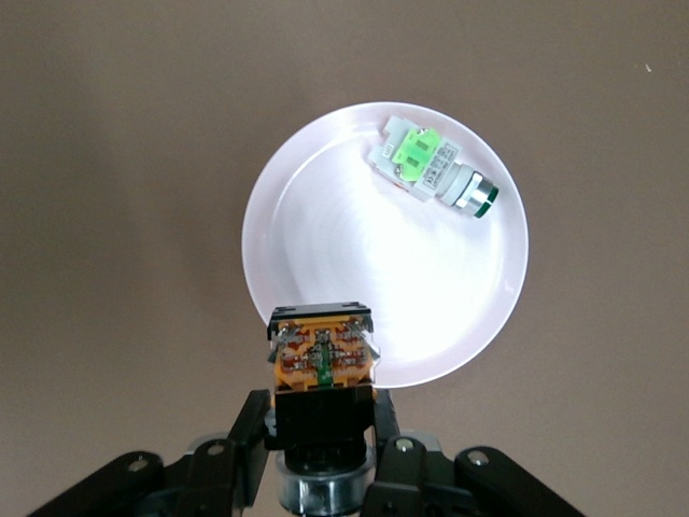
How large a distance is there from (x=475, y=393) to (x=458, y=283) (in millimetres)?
77

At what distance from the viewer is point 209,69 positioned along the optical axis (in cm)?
28.4

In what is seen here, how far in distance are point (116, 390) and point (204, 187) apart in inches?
6.06

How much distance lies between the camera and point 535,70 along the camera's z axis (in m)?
0.282

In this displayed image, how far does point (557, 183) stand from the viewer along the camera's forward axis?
283 millimetres

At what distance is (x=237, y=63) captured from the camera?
284 millimetres

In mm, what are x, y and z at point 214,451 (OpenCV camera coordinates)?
(-37, 53, 114)

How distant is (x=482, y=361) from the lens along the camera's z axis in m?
0.286

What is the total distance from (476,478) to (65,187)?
311mm

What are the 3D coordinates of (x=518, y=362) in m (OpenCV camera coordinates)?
(0.118, 0.070, 0.286)

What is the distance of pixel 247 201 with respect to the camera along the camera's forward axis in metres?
0.285

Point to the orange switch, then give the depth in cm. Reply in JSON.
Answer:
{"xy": [322, 361], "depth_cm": 13.4}

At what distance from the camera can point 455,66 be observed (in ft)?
0.927

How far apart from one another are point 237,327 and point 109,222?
0.378ft

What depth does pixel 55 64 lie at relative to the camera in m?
0.285
